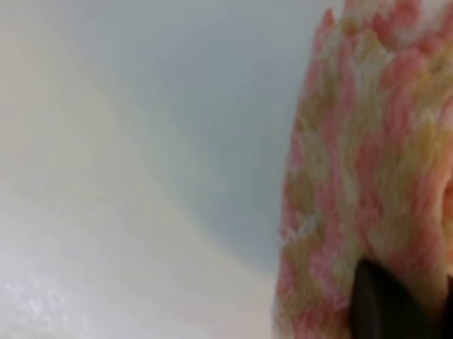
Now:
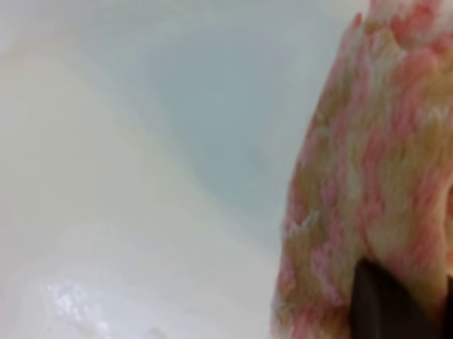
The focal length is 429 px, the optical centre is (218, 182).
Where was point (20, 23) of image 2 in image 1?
out of view
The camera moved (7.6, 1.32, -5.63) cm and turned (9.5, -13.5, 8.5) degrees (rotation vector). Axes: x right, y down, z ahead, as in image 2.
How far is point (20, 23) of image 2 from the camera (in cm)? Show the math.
In image 1: out of view, so can't triangulate
Depth by eye ≈ 19.1 cm
